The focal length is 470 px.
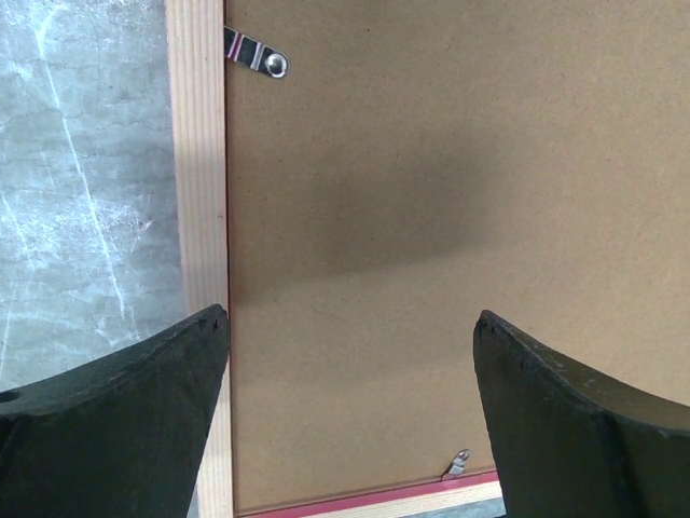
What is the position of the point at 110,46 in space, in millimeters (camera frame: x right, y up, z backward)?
(-67, 61, -137)

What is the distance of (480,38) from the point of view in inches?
6.18

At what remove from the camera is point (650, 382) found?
9.84 inches

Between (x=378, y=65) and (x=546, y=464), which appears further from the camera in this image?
(x=378, y=65)

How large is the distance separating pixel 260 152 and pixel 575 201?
13.1cm

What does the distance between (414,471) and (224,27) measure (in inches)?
8.44

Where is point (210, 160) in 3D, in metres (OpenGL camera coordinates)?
(-0.043, 0.032, -0.151)

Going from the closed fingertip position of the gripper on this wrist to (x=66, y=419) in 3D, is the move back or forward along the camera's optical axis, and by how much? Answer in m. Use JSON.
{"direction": "back", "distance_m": 0.078}

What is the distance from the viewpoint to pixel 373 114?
160 millimetres

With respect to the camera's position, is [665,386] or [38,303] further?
[665,386]

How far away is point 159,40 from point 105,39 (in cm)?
1.4

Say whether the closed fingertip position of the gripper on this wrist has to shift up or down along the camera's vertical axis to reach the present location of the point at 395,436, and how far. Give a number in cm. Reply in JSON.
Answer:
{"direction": "down", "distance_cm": 6.7}

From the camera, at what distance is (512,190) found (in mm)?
183

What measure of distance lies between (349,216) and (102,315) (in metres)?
0.097

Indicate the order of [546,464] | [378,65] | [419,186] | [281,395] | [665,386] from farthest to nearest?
[665,386] > [281,395] > [419,186] > [378,65] > [546,464]

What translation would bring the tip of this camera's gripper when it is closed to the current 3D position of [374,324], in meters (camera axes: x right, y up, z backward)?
(0.011, -0.009, -0.046)

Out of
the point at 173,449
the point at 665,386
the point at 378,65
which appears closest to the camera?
the point at 173,449

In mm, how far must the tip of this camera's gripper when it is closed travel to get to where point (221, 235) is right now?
53

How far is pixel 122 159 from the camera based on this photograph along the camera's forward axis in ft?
0.496

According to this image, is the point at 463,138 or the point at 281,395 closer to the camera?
the point at 463,138

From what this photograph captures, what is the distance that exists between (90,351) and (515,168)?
17.7 cm

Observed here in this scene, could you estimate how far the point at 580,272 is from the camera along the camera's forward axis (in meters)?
0.207

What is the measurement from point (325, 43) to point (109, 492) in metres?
0.131

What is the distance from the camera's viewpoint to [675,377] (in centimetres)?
25.4

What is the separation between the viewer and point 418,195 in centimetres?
17.6

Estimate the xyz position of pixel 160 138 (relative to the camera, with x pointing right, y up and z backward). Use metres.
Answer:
(-0.059, 0.038, -0.151)

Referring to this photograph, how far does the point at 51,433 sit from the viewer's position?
0.068 m
